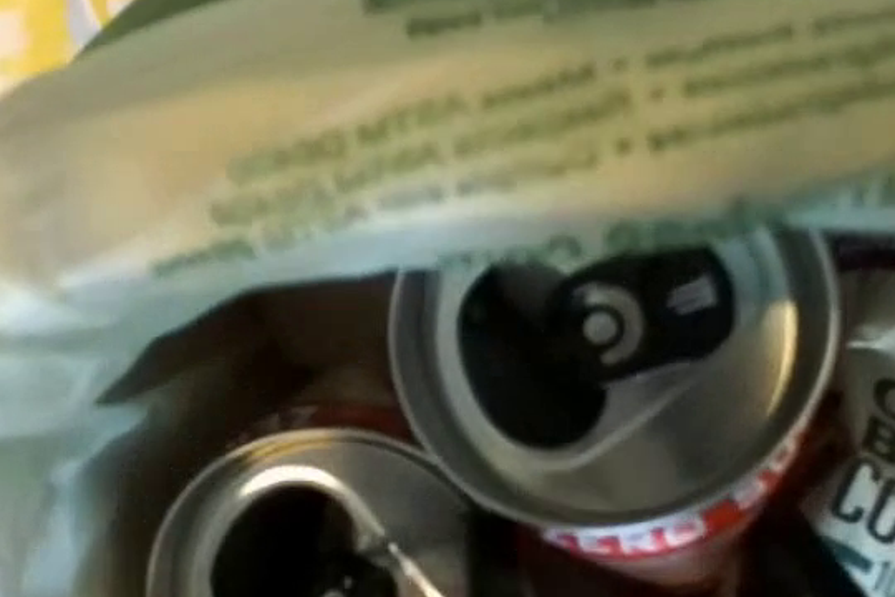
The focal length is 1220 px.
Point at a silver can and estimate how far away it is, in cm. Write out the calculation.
Position in the image: (614, 382)
Opposite edges: (424, 445), (821, 397)
Size in pixels = sqrt((821 - 424)^2 + (445 - 397)^2) = 400 px
True size ≈ 4.3 cm
Depth = focal length * true size / size in pixels = 1220 * 4.3 / 400 = 13.1 cm
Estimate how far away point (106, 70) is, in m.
0.10
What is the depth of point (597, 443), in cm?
13.7
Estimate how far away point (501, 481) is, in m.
0.14
